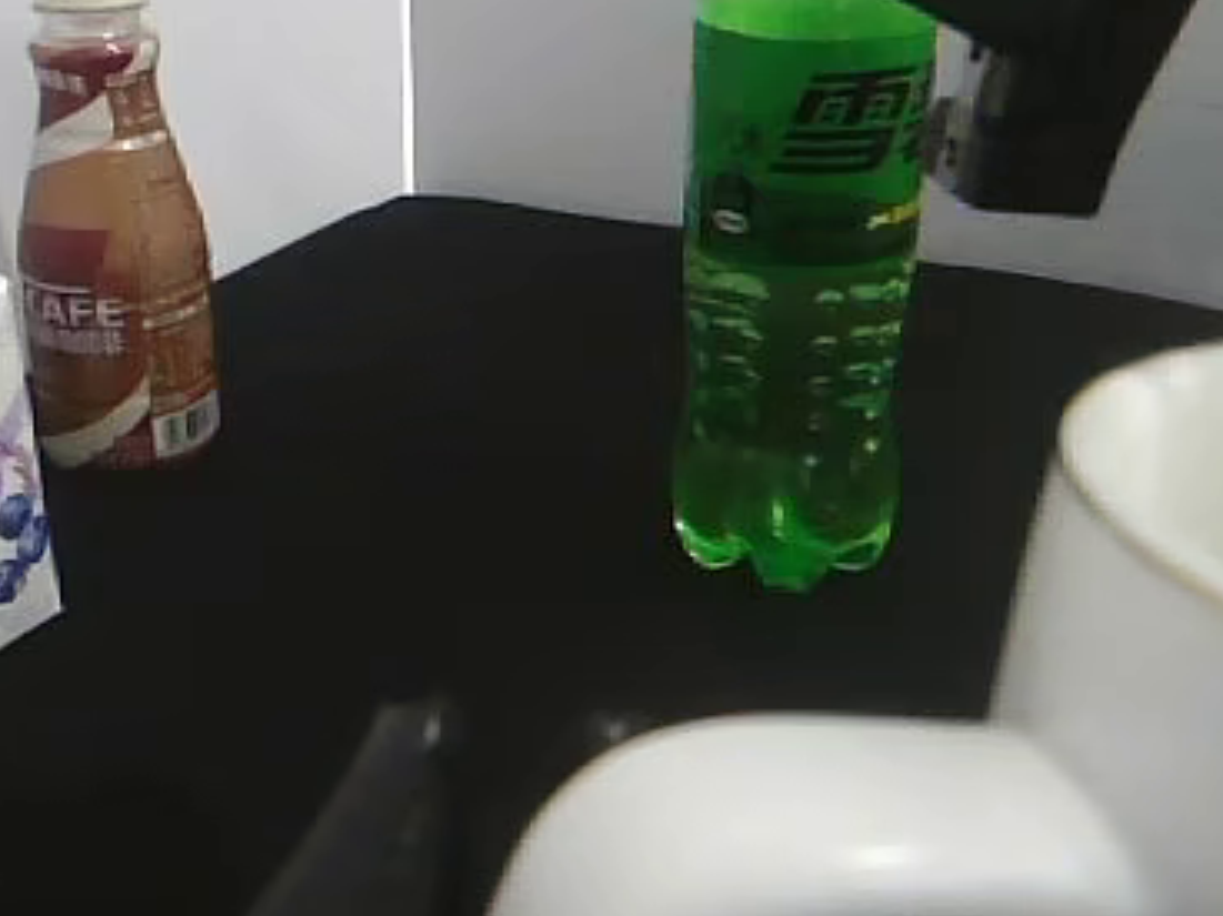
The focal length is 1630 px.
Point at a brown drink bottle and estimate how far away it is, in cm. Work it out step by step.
Position in the image: (114, 211)
Opposite edges: (20, 209), (193, 198)
Apparent size = √((193 − 20)² + (209 − 198)²) = 173 px
Real size ≈ 5.2 cm
Depth = focal length × real size ÷ apparent size = 1630 × 5.2 ÷ 173 = 49.0 cm
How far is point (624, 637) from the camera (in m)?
0.463
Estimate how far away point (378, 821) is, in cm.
9.7
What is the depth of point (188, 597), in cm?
47.7
